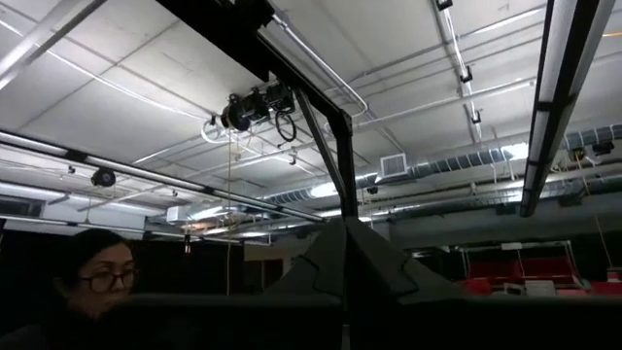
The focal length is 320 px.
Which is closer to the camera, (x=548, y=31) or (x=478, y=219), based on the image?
(x=548, y=31)

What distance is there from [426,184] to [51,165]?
4988mm

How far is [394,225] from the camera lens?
5.233 meters

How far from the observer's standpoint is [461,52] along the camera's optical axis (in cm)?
245.4

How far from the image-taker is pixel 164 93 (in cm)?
294.1

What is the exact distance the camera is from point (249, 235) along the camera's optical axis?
5.432 m

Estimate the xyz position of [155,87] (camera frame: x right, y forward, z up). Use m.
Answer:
(-1.435, 2.867, 0.812)

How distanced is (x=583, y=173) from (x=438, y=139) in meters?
1.849

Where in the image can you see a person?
[92, 282]

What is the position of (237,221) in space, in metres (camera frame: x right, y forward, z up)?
(-1.297, 5.465, -0.781)

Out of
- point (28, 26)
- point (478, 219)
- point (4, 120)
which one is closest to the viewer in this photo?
point (28, 26)

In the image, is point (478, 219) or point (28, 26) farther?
point (478, 219)

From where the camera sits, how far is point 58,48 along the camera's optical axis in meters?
2.403

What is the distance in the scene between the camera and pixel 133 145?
375.5 cm

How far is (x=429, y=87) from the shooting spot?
2.879 meters

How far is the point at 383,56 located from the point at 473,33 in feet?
2.177

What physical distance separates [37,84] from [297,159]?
2.728 m

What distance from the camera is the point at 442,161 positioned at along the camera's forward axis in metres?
3.807
